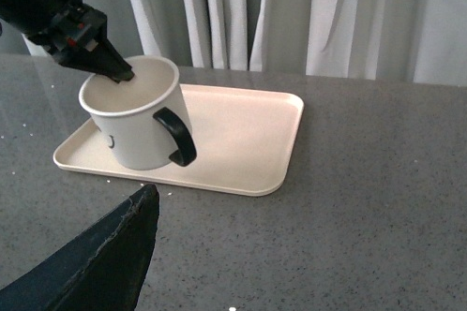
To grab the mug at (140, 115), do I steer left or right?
That's left.
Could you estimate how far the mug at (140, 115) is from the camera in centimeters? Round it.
Roughly 39 cm from the viewpoint.
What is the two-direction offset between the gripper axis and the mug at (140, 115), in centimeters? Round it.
Move 16 cm left and 13 cm down.
